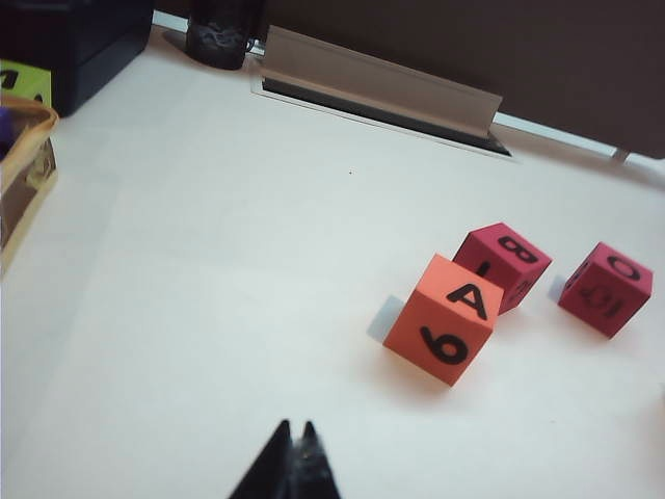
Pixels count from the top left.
- Picture a shutter sliding up over the image from the bottom. Which gets covered first: the green block near (22, 80) or the pink-red block near (493, 252)?
- The pink-red block.
- To put the green block near (22, 80) on the opposite side of the pink-red block near (493, 252) in the camera's view, should it be moved left or right?
- Right.
- If you sort the green block near (22, 80) and the pink-red block near (493, 252) by x ascending, which is at index 0, the pink-red block near (493, 252) or the green block near (22, 80)?
- The green block.
